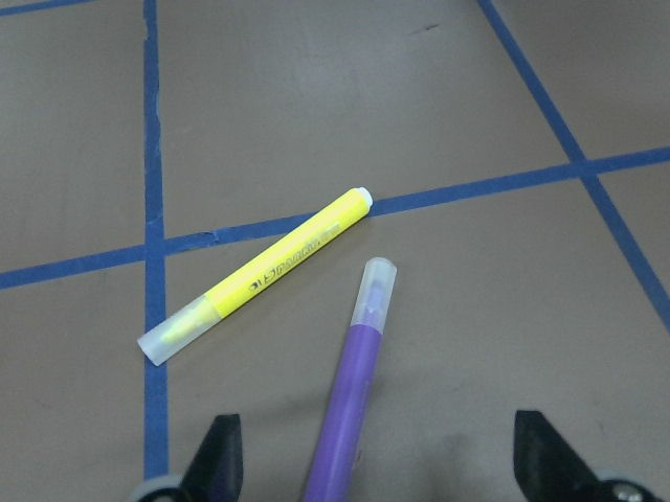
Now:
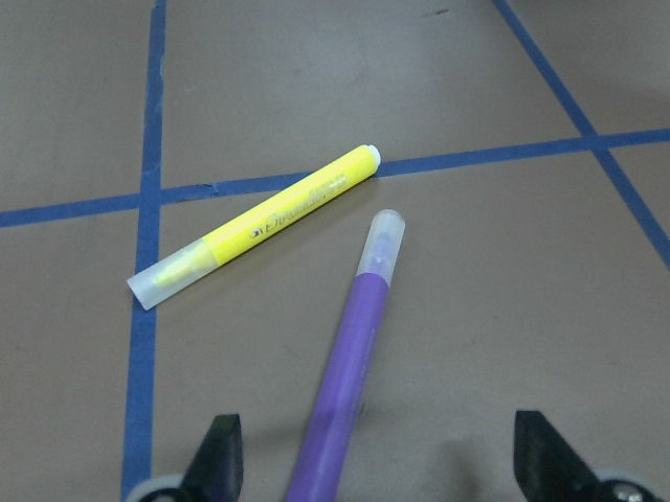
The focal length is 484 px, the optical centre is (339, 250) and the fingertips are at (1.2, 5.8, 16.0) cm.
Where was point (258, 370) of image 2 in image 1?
[262, 421]
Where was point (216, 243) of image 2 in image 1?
[217, 298]
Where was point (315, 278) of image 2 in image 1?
[313, 326]
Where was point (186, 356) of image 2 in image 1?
[196, 409]
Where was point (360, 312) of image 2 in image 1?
[355, 363]
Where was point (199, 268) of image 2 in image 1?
[203, 323]
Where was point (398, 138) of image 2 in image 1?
[389, 174]
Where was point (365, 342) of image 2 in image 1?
[360, 393]
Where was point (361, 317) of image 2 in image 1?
[356, 368]
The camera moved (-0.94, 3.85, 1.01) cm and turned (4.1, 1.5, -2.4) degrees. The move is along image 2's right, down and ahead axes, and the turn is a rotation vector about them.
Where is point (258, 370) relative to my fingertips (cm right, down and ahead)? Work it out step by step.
Same point in image 1: (262, 421)
Lens distortion: small
Without the rotation = (262, 421) rotated by (-4.1, -1.5, 2.4) degrees = (238, 458)
Disparity in y = 458 - 370 = 88 px
Pixels from centre = 458 - 250 = 208 px
Depth = (focal length * move down - pixels from centre * move ahead) / disparity = (484 * 3.85 - 208 * 1.01) / 88 = (1863.4 - 210.08) / 88 = 1653.32 / 88 = 18.8 cm
Right of the camera = (x - centre x) * depth / focal length = (258 - 339) * 18.8 / 484 = -3.1 cm
Down from the camera = (y - centre y) * depth / focal length = (370 - 250) * 18.8 / 484 = 4.7 cm
From the fingertips = (right, down, depth) - fingertips = (-3.1, 4.7, 18.8) - (1.2, 5.8, 16.0) = (-4.3, -1.1, 2.8) cm
Between the fingers? no
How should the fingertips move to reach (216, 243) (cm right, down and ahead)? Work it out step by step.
Same point in image 1: (217, 298)
Lens distortion: small
Without the rotation = (217, 298) rotated by (-4.1, -1.5, 2.4) degrees = (200, 328)
Disparity in y = 328 - 243 = 85 px
Pixels from centre = 328 - 250 = 78 px
Depth = (focal length * move down - pixels from centre * move ahead) / disparity = (484 * 3.85 - 78 * 1.01) / 85 = (1863.4 - 78.78) / 85 = 1784.62 / 85 = 21.0 cm
Right of the camera = (x - centre x) * depth / focal length = (216 - 339) * 21.0 / 484 = -5.3 cm
Down from the camera = (y - centre y) * depth / focal length = (243 - 250) * 21.0 / 484 = -0.3 cm
From the fingertips = (right, down, depth) - fingertips = (-5.3, -0.3, 21.0) - (1.2, 5.8, 16.0) = (-6.5, -6.1, 5.0) cm
Between the fingers? no
